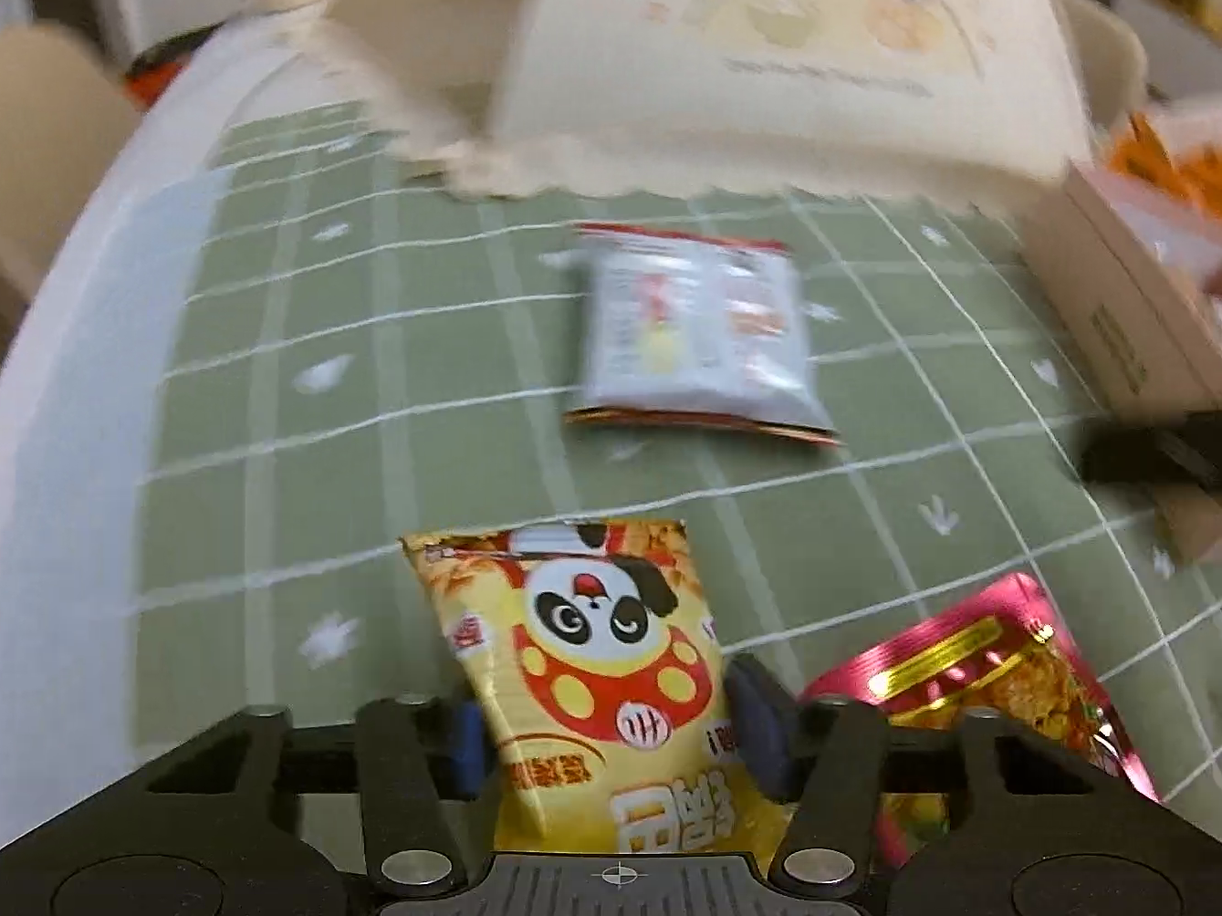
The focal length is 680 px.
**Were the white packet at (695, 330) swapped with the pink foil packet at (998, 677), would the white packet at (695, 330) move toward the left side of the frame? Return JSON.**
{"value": "no"}

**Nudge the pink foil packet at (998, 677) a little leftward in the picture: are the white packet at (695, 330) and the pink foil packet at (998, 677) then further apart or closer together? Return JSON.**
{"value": "closer together"}

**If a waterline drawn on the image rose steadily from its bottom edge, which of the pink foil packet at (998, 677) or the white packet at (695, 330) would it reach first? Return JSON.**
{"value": "the pink foil packet"}

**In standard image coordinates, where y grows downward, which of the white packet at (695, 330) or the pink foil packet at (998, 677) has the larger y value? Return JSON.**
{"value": "the pink foil packet"}

